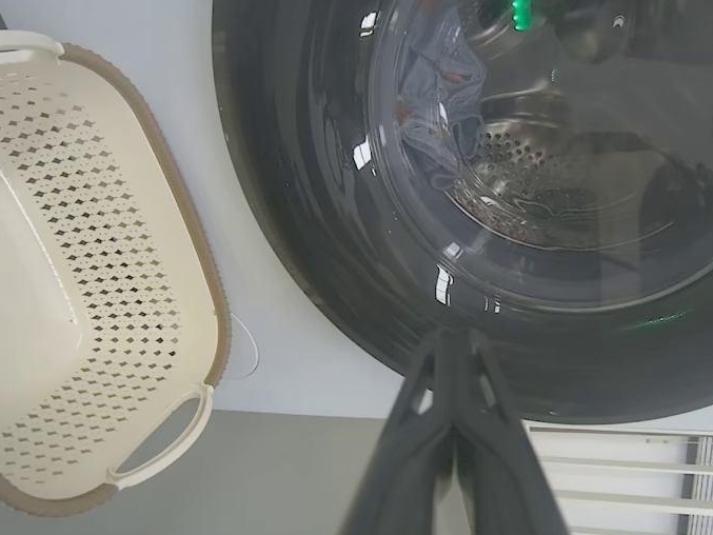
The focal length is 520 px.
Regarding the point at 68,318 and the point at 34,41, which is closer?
the point at 34,41

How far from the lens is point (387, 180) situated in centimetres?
40.7

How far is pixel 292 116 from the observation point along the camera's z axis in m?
0.360

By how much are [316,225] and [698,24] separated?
0.290m

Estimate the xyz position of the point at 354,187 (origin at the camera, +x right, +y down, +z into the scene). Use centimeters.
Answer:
(-0.1, -5.8, 38.6)

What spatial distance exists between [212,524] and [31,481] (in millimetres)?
317

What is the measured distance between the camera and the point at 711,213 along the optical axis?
1.024 feet

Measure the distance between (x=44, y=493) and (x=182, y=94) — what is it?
292mm

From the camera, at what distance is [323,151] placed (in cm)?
37.2

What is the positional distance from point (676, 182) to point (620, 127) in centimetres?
5.5

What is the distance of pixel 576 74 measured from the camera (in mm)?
332

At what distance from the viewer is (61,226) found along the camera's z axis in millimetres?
501

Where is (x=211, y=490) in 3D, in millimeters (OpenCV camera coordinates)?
(-168, 265, 664)

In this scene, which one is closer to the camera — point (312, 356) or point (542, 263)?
point (542, 263)

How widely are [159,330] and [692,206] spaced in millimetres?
461

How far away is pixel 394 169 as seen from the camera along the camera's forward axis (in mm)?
411

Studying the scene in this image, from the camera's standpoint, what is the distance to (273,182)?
387 mm

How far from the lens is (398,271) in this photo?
15.83 inches

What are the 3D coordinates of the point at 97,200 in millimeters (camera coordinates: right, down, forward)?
(-214, -57, 482)

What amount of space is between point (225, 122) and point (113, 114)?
0.349 feet

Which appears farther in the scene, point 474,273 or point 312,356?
point 312,356
